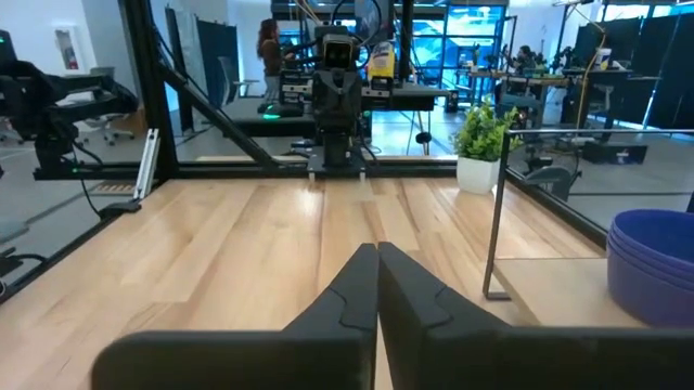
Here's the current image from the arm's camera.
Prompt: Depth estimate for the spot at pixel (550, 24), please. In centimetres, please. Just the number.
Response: 400.3

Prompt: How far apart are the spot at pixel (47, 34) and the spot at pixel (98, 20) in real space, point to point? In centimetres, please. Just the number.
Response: 47.8

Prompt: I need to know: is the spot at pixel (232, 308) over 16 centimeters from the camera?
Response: Yes

